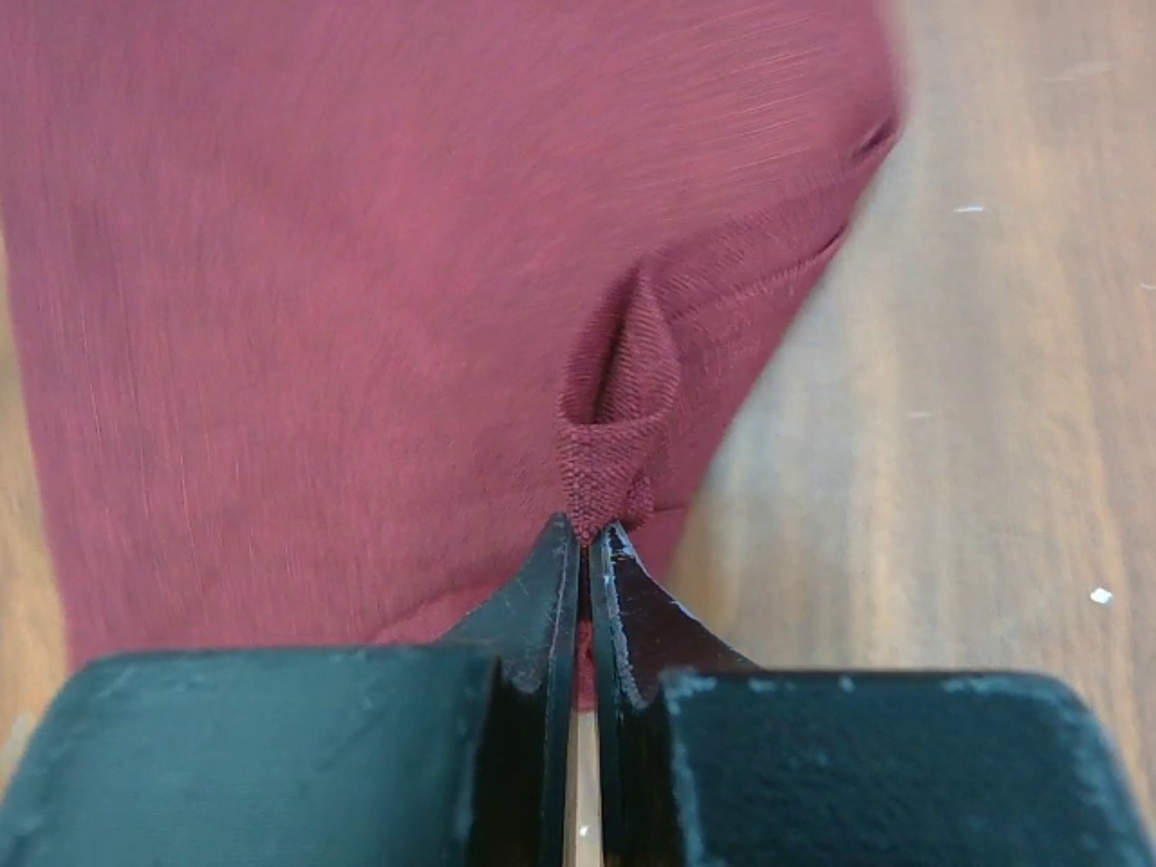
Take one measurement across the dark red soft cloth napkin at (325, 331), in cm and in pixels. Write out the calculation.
True size ~ 22.8 cm
Edge pixels: (17, 331), (783, 331)
Size in the image = 783 - 17 = 766 px
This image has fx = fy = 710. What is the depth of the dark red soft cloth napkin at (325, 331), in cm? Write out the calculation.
Depth = focal length * true size / size in the image = 710 * 22.8 / 766 = 21.1 cm
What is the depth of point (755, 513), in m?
0.198
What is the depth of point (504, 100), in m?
0.203
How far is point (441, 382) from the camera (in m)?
0.201
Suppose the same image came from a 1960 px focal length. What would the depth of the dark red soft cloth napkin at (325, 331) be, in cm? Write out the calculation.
Depth = focal length * true size / size in the image = 1960 * 22.8 / 766 = 58.3 cm
